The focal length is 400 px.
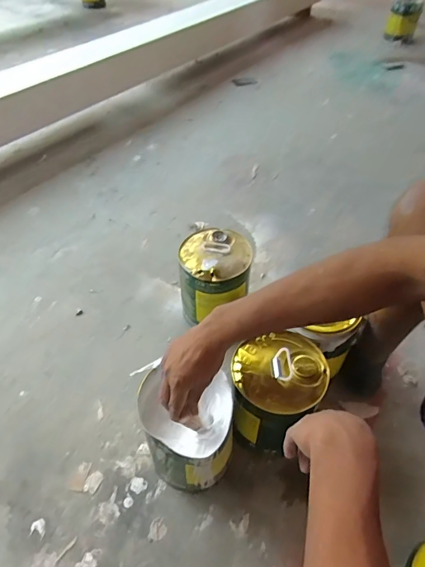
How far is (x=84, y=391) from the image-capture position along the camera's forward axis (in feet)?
2.904

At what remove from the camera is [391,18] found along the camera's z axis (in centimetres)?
221.4

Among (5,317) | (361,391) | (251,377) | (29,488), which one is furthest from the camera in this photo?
(5,317)

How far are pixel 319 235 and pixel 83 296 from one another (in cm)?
74.9

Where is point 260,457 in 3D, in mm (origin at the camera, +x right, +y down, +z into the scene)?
(97, 354, 806)

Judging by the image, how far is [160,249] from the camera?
1181 millimetres

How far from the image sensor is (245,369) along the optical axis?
26.81 inches

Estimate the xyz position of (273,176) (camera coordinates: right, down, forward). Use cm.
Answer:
(21.4, -37.5, 138.7)

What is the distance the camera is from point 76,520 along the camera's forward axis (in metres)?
0.720

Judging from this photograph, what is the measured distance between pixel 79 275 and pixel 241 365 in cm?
63.2

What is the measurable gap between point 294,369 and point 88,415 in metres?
0.461

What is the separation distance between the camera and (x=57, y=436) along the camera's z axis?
0.818 metres

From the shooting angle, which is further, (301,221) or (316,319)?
(301,221)

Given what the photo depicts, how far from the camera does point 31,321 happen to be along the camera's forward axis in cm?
100.8

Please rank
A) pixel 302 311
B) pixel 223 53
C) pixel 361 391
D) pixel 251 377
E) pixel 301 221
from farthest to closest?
pixel 223 53 > pixel 301 221 > pixel 361 391 > pixel 251 377 > pixel 302 311

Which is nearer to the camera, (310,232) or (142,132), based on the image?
(310,232)

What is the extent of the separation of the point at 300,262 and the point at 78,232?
68.8 centimetres

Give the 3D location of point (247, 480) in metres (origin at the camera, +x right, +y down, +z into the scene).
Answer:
(0.069, 0.386, 0.778)

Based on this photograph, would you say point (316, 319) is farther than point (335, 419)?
Yes

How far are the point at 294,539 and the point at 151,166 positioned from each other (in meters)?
1.151

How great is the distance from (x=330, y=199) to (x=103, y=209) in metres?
0.788

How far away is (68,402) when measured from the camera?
0.869 metres

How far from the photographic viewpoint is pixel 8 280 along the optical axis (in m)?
1.090
